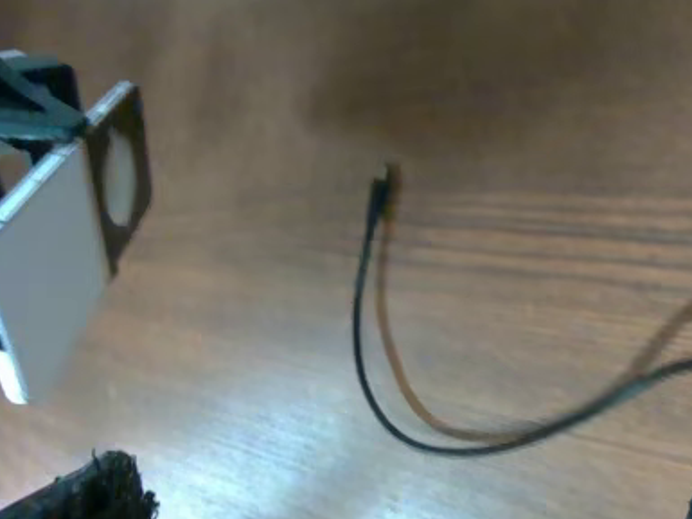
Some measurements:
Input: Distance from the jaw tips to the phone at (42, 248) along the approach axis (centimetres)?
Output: 12.4 centimeters
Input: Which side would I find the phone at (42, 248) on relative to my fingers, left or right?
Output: left
